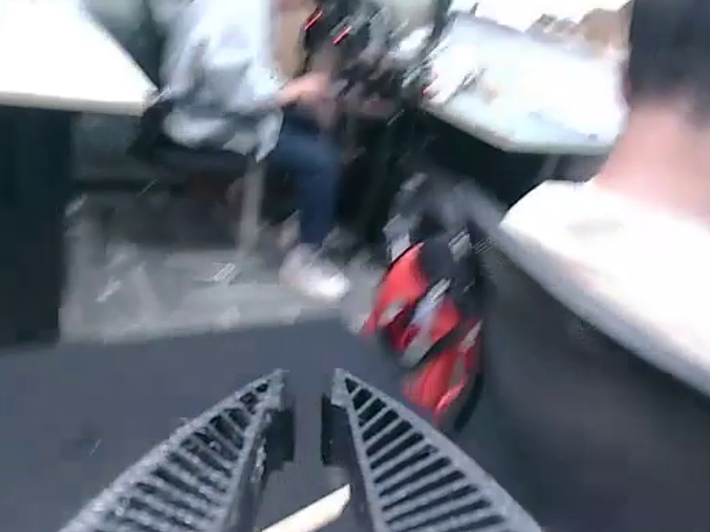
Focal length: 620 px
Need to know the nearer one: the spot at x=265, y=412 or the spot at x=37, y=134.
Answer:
The spot at x=265, y=412
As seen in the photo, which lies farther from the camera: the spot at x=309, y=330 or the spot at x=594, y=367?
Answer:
The spot at x=309, y=330
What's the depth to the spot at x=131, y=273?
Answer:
207.7 cm
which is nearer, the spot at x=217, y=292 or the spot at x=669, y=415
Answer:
The spot at x=669, y=415
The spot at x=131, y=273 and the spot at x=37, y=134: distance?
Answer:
86.0 cm
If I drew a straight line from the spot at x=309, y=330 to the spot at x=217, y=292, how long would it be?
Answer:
143.9 cm
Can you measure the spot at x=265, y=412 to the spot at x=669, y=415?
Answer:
49.6 cm
